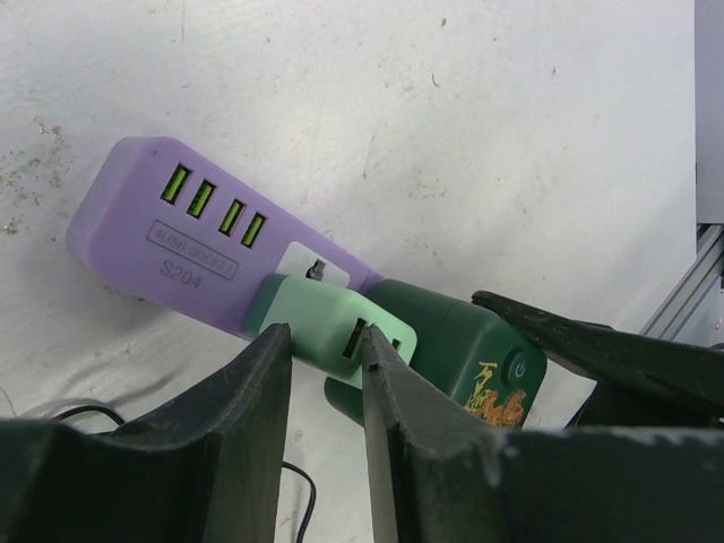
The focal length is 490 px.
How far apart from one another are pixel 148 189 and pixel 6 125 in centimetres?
4.9

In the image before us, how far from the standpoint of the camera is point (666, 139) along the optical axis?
0.45 m

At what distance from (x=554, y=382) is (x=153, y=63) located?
0.36 metres

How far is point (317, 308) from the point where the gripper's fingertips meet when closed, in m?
0.008

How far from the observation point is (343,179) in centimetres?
22.9

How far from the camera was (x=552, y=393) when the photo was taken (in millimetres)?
399

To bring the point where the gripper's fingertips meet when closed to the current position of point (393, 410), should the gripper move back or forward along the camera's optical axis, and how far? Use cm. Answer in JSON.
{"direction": "back", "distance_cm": 6.8}

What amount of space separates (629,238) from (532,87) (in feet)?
0.65

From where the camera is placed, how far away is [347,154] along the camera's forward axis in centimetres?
22.8

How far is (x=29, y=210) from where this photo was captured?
0.499ft

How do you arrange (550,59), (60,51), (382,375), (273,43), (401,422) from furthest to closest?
(550,59) → (273,43) → (60,51) → (382,375) → (401,422)

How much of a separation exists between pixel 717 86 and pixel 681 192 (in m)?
0.12

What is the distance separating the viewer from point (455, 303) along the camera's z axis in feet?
0.56

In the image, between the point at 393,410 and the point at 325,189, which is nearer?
the point at 393,410

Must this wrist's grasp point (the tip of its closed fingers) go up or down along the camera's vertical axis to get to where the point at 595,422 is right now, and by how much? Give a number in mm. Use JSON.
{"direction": "down", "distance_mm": 45}

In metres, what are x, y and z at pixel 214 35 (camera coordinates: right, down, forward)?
(-0.055, -0.088, 0.180)

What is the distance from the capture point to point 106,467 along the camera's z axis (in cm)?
4.3

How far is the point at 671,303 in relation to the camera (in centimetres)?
53.3

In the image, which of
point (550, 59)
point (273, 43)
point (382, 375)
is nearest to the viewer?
point (382, 375)

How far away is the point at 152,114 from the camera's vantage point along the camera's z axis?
17.1 cm

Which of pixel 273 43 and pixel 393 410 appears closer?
pixel 393 410

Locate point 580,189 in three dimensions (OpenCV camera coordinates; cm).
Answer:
(16.2, -6.1, 36.9)

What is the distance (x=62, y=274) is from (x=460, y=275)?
0.21m

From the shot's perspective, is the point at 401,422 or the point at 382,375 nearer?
the point at 401,422

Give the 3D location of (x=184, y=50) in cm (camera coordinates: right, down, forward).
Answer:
(-6.4, -8.0, 17.4)

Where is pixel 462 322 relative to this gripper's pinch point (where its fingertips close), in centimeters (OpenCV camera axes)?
(4.5, -0.2, 1.5)

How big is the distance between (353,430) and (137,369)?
0.12m
